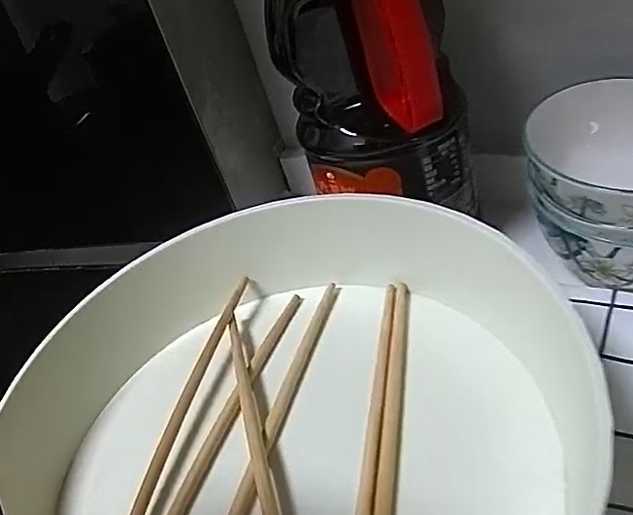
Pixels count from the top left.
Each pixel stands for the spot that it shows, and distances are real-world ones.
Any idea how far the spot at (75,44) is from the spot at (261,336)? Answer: 24.9 cm.
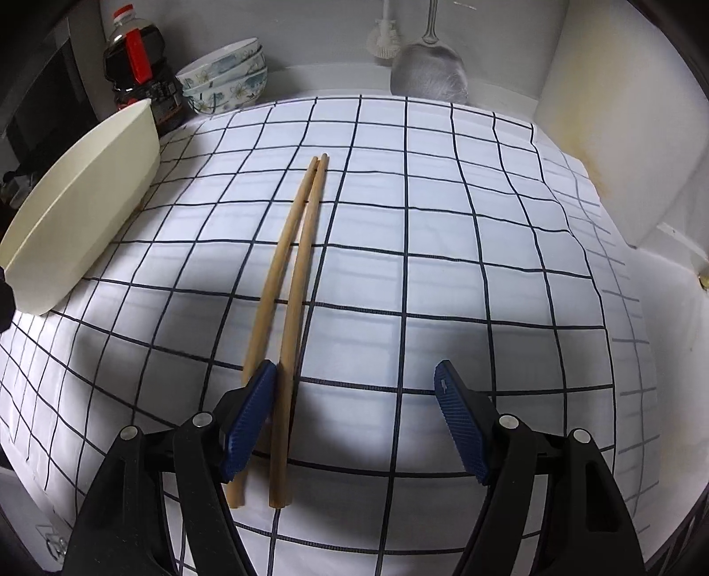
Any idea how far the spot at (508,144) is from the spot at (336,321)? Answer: 24.7 cm.
